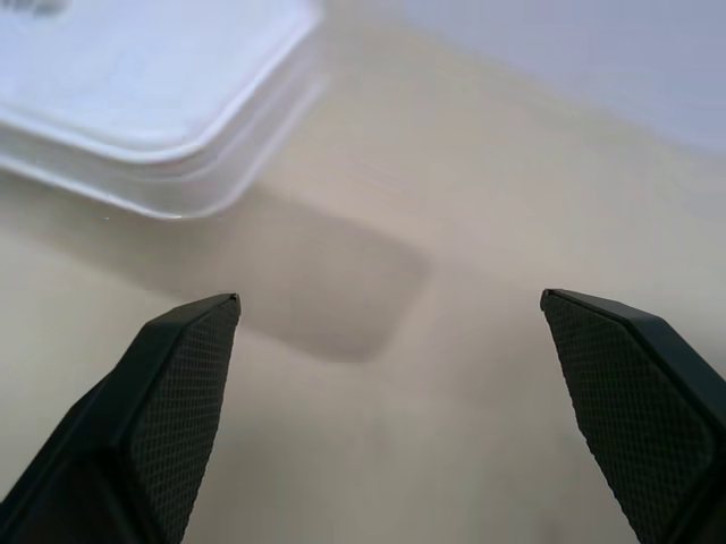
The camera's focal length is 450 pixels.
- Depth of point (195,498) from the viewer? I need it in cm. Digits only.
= 7.3
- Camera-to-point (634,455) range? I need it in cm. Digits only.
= 6.8
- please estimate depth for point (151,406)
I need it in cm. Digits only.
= 6.0
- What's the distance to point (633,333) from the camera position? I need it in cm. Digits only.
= 7.1
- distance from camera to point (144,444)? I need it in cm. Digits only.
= 5.8
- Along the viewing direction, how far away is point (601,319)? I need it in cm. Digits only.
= 7.8
